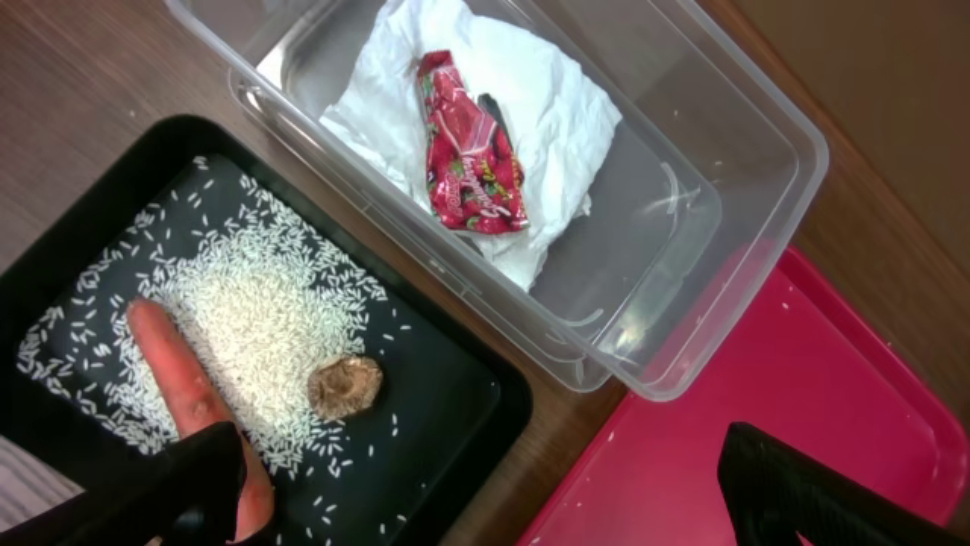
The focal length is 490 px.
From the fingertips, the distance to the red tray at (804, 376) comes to 15.7 inches.
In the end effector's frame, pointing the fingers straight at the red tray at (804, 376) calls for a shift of 10.1 inches to the right and 6.9 inches down.
